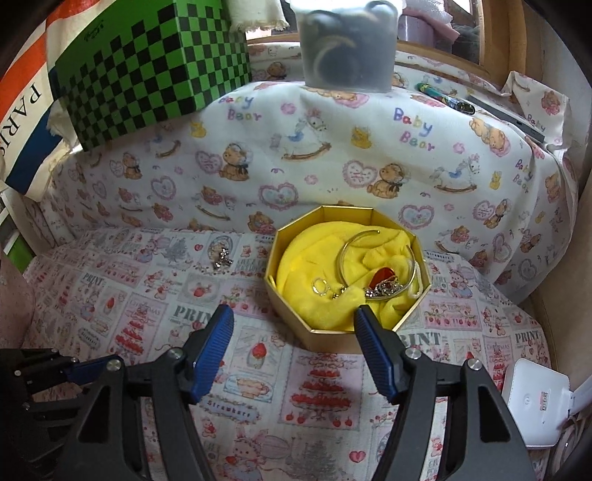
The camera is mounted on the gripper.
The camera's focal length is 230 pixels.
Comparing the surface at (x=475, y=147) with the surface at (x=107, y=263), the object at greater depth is the surface at (x=107, y=263).
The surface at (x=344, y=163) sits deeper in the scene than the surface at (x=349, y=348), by 3 cm.
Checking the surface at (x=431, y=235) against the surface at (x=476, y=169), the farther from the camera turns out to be the surface at (x=431, y=235).
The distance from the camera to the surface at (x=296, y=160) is 17 cm.
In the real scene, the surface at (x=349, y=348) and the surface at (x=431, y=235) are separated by 14 cm, point to point.
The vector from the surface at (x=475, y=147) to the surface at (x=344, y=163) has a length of 11 cm.
